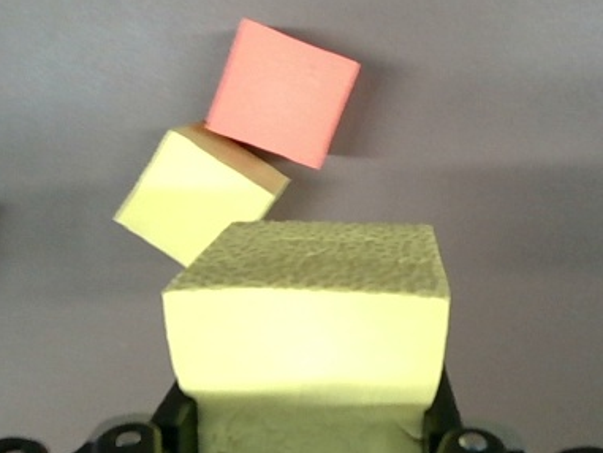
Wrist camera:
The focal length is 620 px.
1. Estimate the true distance between the point at [8, 323] and the point at [448, 154]. Report lengths in cm. Digits only.
30.6
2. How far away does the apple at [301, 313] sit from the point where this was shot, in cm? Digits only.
not visible
3. What is the distance between the point at [329, 437] and the point at [516, 271], measured point to point, in cm? Digits only.
27.9
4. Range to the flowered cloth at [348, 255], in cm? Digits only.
not in this picture
5. distance from the yellow block at [307, 311] to the point at [557, 317], in cm? Digits only.
31.0
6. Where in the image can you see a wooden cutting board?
no wooden cutting board in this image
